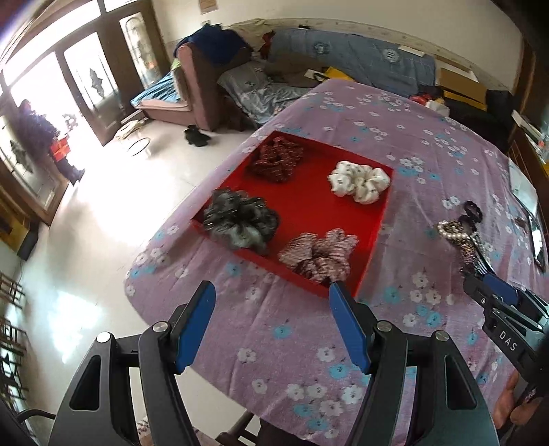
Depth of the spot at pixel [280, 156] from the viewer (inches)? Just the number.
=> 13.2
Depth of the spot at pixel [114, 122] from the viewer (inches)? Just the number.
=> 88.1
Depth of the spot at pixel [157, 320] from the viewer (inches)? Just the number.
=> 9.3
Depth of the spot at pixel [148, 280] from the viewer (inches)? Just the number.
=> 10.5
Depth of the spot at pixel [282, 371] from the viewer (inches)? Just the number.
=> 7.8
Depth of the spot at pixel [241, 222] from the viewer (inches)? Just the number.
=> 10.0
